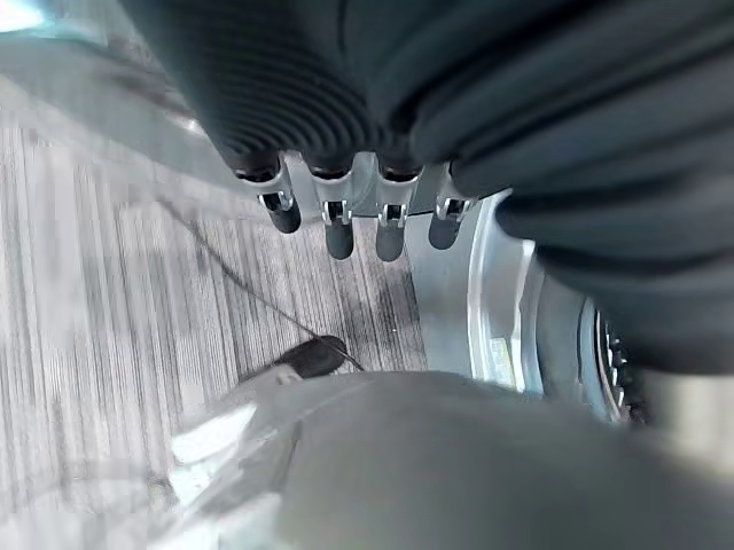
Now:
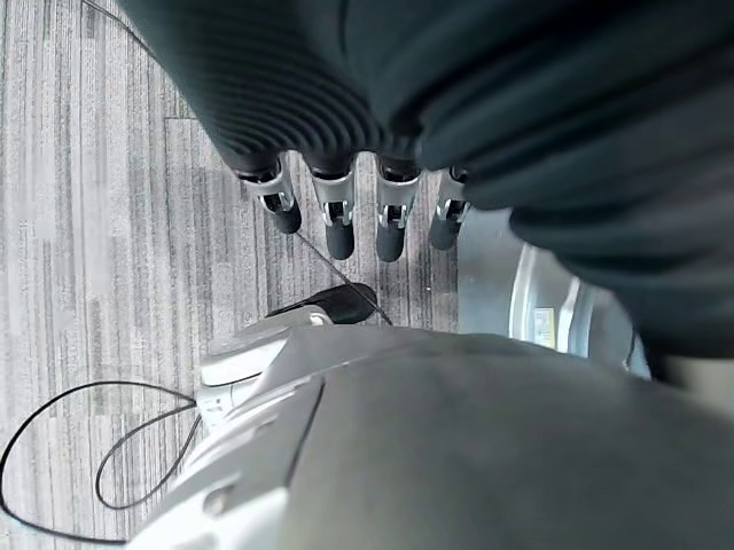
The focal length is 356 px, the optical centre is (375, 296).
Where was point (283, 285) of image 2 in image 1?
[251, 350]
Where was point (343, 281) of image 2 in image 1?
[311, 336]
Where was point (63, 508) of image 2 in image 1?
out of view
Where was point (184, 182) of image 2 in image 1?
[140, 262]
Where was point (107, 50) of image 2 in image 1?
[54, 148]
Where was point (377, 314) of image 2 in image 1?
[348, 362]
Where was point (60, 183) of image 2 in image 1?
[12, 279]
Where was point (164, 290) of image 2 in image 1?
[128, 372]
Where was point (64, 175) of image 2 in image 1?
[17, 271]
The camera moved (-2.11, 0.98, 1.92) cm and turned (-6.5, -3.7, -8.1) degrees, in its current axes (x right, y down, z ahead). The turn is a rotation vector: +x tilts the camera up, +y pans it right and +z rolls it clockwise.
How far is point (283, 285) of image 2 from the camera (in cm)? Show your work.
Same point in image 1: (251, 350)
Lens distortion: small
With the camera's turn undone = (251, 350) rotated by (6.5, 3.7, 8.1) degrees = (274, 293)
Parallax in x = 274 - 283 = -9 px, too small to triangulate
Depth ~ 62.2 cm
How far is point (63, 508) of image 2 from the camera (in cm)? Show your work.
Same point in image 1: out of view, so can't triangulate
Depth ~ 61.8 cm
